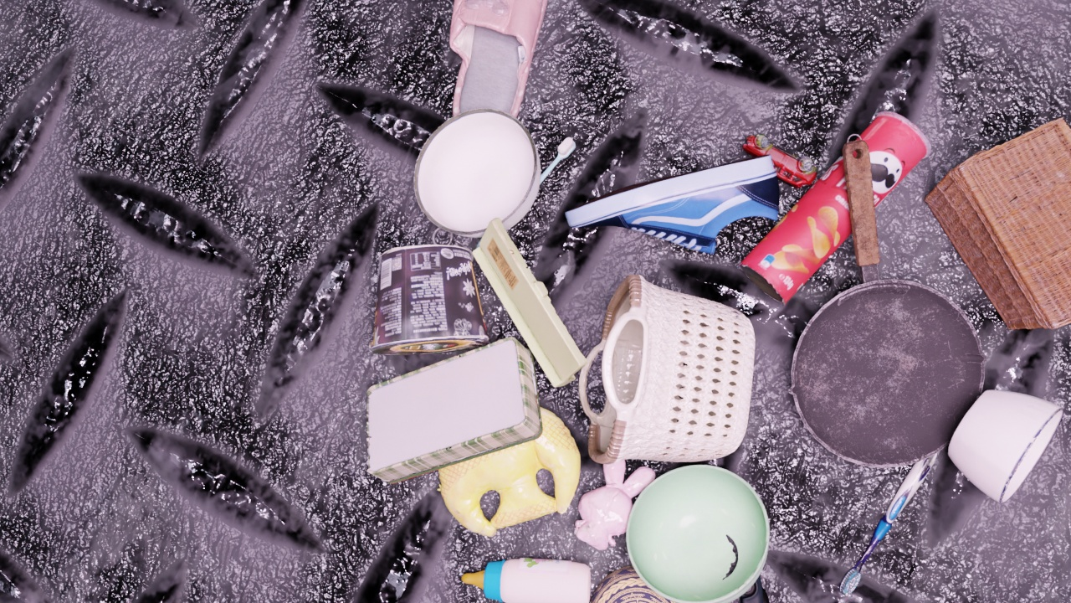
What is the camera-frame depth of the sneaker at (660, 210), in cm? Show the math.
Edge pixels: (569, 225), (777, 177)
True size across the view: about 24.4 cm
Size in pixels = sqrt((777 - 569)^2 + (225 - 177)^2) = 213 px
Focal length: about 770 px
Depth = focal length * true size / size in pixels = 770 * 24.4 / 213 = 88.2 cm
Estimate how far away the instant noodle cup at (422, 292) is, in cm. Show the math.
Edge pixels: (372, 336), (488, 336)
True size across the view: about 13.2 cm
Size in pixels = 488 - 372 = 116 px
Depth = focal length * true size / size in pixels = 770 * 13.2 / 116 = 87.6 cm
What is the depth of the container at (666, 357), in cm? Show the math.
Edge pixels: (637, 274), (639, 460)
True size across the view: about 19.0 cm
Size in pixels = sqrt((639 - 637)^2 + (460 - 274)^2) = 186 px
Depth = focal length * true size / size in pixels = 770 * 19.0 / 186 = 78.7 cm
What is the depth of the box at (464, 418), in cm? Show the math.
Edge pixels: (367, 437), (536, 384)
True size across the view: about 19.9 cm
Size in pixels = sqrt((536 - 367)^2 + (437 - 384)^2) = 177 px
Depth = focal length * true size / size in pixels = 770 * 19.9 / 177 = 86.6 cm
